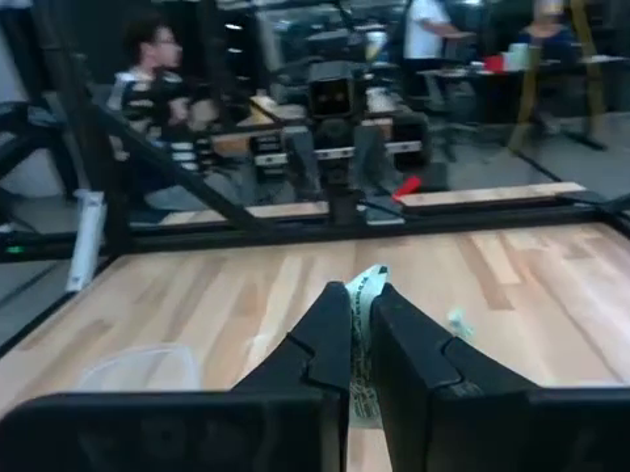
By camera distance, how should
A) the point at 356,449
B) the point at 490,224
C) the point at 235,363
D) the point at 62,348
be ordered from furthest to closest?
the point at 490,224 → the point at 62,348 → the point at 235,363 → the point at 356,449

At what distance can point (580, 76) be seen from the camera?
12.576 feet

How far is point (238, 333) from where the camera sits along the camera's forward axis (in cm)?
44.5

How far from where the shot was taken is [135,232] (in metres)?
0.69

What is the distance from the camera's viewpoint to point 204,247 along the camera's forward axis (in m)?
0.66

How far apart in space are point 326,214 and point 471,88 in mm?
3965

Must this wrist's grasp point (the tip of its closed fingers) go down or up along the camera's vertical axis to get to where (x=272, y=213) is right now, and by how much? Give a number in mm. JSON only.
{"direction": "up", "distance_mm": 56}

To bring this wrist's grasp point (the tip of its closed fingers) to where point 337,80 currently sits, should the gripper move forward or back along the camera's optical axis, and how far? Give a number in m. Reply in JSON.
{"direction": "forward", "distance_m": 0.300}

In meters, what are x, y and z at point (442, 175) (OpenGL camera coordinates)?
(0.662, 0.316, -2.185)

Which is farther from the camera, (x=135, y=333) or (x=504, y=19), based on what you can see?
(x=504, y=19)

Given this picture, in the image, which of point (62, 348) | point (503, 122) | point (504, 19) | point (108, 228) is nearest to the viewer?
point (62, 348)

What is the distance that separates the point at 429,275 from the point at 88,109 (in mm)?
504

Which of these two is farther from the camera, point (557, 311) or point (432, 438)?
point (557, 311)

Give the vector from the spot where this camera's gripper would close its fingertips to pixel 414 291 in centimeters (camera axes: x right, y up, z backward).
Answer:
(9.7, -4.4, -36.5)

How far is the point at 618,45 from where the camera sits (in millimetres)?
3766

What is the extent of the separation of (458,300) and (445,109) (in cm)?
416.5

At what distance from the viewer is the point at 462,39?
3882 mm

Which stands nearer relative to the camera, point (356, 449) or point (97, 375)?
point (356, 449)

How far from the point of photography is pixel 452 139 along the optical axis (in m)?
4.55

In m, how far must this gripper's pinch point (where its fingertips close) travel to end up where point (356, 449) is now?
0.23

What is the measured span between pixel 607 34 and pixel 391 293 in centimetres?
487.0

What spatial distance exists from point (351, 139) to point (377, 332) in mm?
364

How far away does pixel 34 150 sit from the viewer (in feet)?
2.65

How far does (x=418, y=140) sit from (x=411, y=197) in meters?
0.32

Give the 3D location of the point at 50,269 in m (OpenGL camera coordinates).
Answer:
(-0.403, -0.051, -0.656)

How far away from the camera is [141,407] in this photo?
3.3 cm

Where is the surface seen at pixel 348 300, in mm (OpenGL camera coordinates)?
(7, -14, -93)
